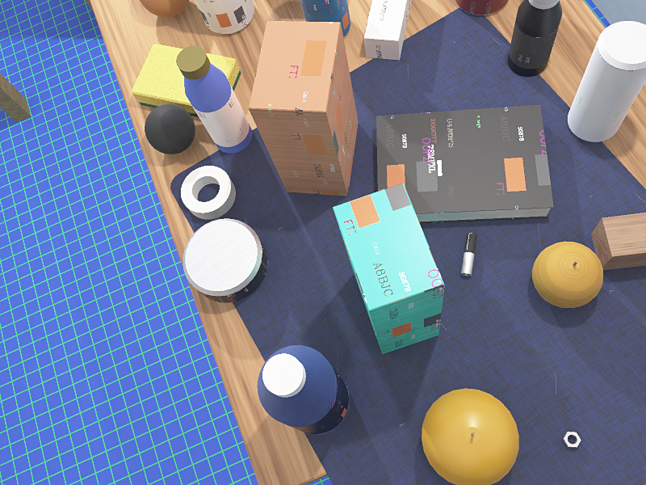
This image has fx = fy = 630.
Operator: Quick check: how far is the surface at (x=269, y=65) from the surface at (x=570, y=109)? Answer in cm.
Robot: 32.9
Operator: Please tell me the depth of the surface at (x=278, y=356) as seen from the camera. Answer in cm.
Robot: 46.3
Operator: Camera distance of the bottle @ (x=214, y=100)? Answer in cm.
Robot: 63.4
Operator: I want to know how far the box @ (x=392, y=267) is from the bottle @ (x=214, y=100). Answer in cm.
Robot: 28.1
